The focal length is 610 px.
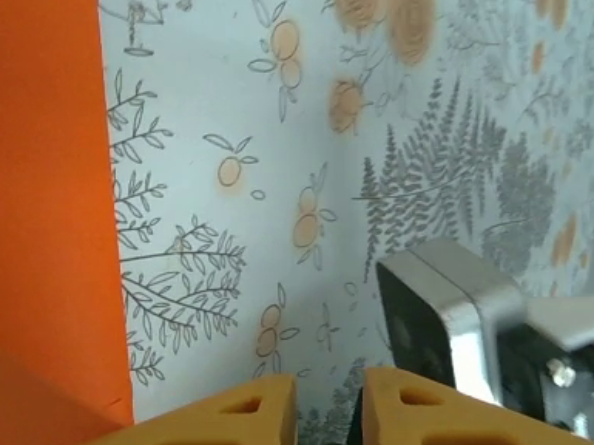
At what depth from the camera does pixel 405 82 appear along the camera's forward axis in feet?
0.770

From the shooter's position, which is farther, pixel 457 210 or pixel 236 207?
pixel 457 210

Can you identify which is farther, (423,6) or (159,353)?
(423,6)

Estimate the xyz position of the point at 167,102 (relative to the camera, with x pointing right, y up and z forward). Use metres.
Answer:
(-0.030, 0.028, 0.143)

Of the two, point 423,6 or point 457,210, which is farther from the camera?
point 457,210

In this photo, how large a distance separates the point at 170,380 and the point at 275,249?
0.049 metres

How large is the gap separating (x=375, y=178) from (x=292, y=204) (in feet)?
0.169

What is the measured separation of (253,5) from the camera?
159mm

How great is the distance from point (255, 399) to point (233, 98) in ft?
0.315

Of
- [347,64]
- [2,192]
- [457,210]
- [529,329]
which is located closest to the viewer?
[2,192]

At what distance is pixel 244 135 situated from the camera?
0.166 metres

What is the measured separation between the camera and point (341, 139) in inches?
8.10

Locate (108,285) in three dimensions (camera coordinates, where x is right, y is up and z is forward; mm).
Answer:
(-42, -14, 140)

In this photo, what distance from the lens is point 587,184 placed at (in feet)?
1.799

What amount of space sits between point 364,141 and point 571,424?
0.114 meters

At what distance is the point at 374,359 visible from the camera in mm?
255

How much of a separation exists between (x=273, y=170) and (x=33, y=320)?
3.11 inches

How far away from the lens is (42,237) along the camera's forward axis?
12.4cm

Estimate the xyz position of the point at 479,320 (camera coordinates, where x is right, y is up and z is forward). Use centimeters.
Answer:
(4.3, -2.3, 14.3)

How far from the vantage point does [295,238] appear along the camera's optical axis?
0.638 ft

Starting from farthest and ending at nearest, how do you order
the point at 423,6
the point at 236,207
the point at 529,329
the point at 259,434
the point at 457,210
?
1. the point at 457,210
2. the point at 423,6
3. the point at 236,207
4. the point at 529,329
5. the point at 259,434

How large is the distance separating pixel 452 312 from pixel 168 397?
7.6 cm

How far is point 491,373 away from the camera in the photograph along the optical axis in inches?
5.76
